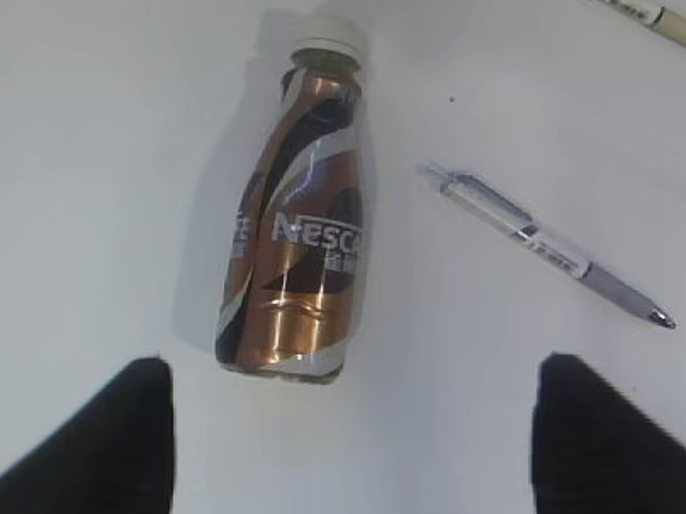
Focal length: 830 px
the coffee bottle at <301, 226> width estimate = 5 centimetres
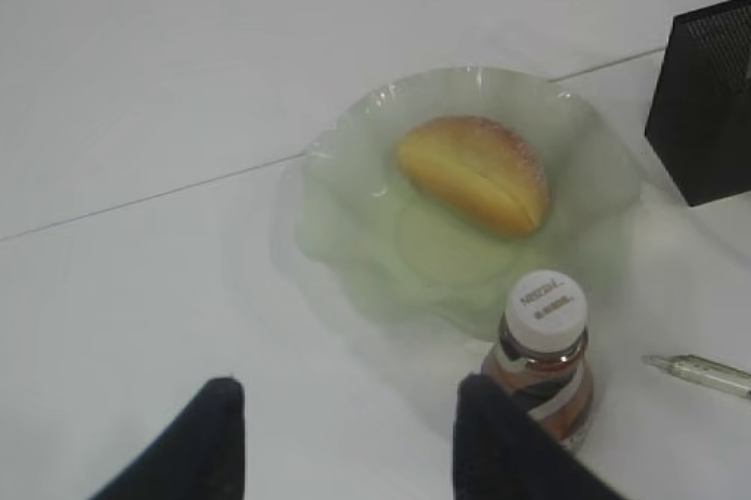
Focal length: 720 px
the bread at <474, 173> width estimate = 6 centimetres
